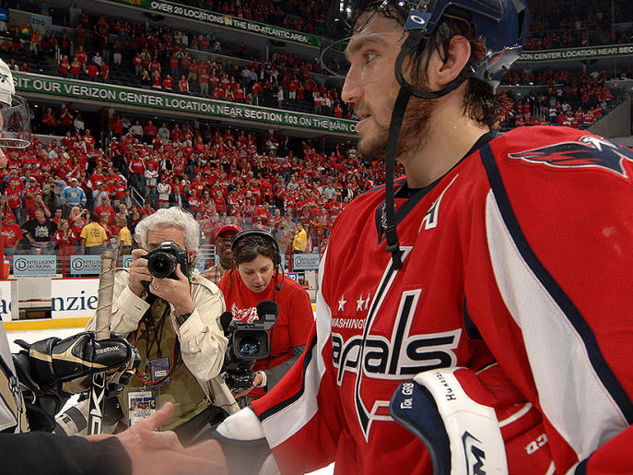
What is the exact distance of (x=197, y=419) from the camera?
2.18 metres

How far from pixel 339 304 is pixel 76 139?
1483 centimetres

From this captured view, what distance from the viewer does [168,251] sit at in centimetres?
218

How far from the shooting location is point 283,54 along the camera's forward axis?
2184cm

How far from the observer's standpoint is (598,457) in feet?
2.12

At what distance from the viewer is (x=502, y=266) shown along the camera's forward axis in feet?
2.57

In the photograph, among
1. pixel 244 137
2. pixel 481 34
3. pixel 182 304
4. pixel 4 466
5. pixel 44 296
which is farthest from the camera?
pixel 244 137

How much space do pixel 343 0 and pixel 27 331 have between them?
7.20m

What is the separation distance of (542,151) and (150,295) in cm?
190

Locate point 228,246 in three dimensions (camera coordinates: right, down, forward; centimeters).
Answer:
(-62, 7, 385)

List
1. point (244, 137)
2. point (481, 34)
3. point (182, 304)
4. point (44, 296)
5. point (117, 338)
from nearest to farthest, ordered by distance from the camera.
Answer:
point (481, 34) → point (117, 338) → point (182, 304) → point (44, 296) → point (244, 137)

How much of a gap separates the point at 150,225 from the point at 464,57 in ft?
5.89

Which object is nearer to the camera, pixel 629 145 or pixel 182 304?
pixel 182 304

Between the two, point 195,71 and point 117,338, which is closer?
point 117,338

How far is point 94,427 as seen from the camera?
195 centimetres

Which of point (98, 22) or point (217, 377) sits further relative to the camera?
point (98, 22)

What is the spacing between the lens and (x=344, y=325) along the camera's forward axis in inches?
43.2

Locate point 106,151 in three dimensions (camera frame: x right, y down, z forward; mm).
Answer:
(-5857, -2385, 15275)

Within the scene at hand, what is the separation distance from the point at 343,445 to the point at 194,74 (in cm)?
1822

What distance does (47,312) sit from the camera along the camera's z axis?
7.41m

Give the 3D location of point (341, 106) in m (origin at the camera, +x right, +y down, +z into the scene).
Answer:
(0.96, -5.10, 21.71)

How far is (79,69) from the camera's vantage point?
15.7 metres

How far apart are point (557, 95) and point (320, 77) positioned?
10822 mm
